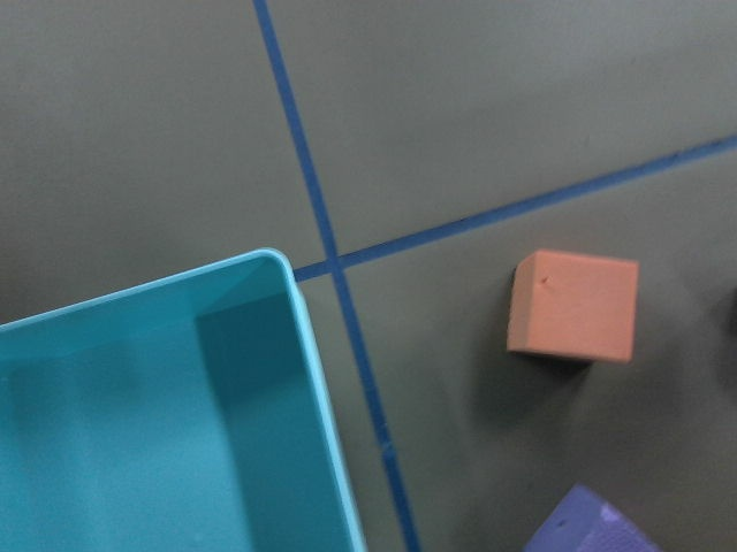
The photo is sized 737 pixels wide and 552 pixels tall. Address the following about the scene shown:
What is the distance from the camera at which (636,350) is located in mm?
388

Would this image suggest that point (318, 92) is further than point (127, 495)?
Yes

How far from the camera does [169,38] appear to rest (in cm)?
41.5

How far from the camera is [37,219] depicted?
0.394 m

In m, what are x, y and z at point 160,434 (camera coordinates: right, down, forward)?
(-0.146, 0.108, 0.374)

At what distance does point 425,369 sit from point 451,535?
0.114 metres

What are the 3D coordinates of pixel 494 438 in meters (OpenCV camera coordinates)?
(0.089, 0.113, 0.378)

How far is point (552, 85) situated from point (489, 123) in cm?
5.8

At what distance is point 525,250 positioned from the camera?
15.65 inches

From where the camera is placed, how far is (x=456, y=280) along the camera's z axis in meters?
0.394

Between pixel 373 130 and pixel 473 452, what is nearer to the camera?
pixel 473 452

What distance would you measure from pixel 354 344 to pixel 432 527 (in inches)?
5.39

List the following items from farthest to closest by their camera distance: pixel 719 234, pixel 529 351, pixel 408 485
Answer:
pixel 719 234 → pixel 408 485 → pixel 529 351

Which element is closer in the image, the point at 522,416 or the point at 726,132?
the point at 522,416

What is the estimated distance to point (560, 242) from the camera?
1.309 feet

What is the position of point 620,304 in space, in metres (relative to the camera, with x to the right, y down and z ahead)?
(0.161, 0.016, 0.344)

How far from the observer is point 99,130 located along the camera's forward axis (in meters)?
0.404

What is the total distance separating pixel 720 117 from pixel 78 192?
1.616 feet

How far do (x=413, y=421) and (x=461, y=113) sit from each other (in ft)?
0.768

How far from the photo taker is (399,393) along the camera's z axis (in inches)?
15.04

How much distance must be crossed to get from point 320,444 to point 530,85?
312 millimetres

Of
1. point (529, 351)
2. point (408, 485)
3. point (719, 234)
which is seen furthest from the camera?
point (719, 234)

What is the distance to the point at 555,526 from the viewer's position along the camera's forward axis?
35.6 cm
